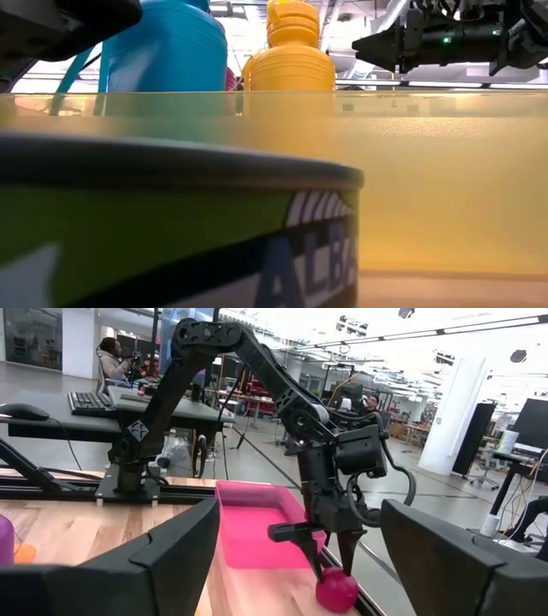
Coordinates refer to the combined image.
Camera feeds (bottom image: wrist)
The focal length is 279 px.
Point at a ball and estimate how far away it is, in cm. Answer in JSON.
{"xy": [336, 589], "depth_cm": 41.9}
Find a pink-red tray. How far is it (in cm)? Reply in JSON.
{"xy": [257, 522], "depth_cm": 63.8}
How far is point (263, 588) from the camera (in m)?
0.45
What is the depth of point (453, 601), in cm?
6.9
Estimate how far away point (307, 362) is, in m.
5.43
